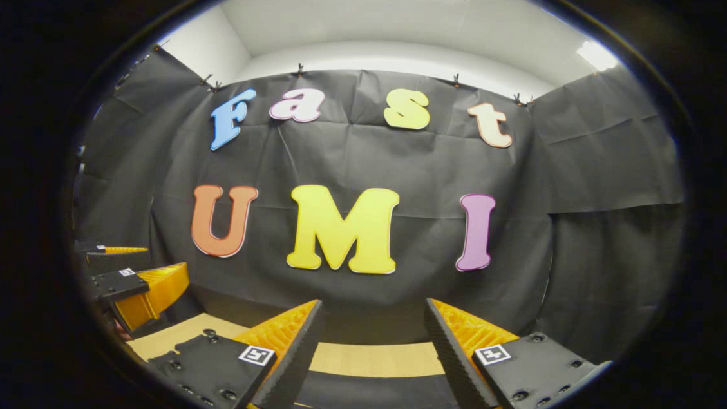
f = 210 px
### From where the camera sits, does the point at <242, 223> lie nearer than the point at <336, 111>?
Yes.

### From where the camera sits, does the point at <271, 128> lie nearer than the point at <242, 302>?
No.

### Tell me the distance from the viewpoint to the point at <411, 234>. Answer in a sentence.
That's 68.8 centimeters.

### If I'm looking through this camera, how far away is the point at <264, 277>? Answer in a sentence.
Its depth is about 61.8 centimeters.

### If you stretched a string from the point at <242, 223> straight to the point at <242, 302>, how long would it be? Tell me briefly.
Approximately 32.8 centimeters.

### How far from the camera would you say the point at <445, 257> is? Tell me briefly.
Estimated at 66.0 centimeters.

